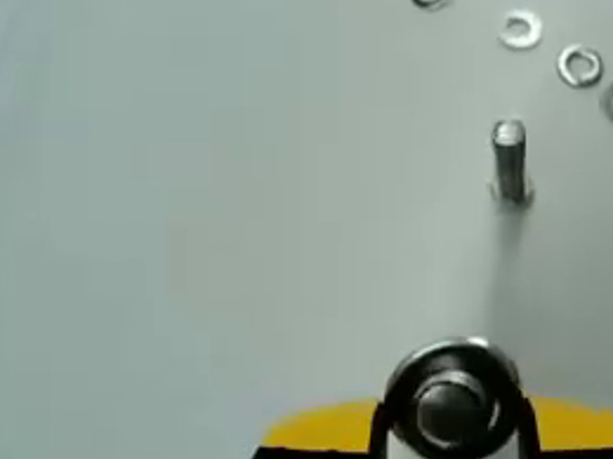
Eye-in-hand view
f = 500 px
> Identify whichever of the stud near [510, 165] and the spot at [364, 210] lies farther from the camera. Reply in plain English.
It's the spot at [364, 210].
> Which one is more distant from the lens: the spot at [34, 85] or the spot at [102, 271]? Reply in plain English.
The spot at [34, 85] is more distant.
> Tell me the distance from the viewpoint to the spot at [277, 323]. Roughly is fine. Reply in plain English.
About 21 cm.
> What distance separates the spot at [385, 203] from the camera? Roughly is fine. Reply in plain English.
It's roughly 20 cm from the lens.
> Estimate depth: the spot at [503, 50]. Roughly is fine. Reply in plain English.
I'd estimate 19 cm.
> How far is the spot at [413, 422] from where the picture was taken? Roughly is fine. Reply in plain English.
About 12 cm.
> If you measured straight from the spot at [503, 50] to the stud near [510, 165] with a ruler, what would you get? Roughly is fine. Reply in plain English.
~8 cm
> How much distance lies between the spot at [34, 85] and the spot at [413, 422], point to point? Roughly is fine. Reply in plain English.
Roughly 35 cm.
